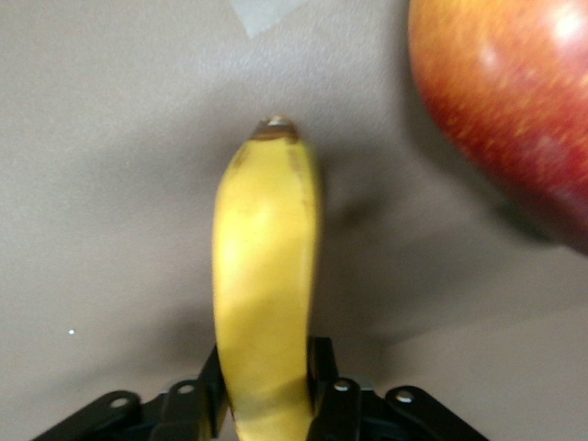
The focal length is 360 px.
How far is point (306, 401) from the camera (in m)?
0.125
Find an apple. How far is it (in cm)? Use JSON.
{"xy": [499, 66], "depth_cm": 8.5}
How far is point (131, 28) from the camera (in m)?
0.119
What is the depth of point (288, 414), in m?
0.125
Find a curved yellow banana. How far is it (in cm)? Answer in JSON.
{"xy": [268, 206], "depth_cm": 10.8}
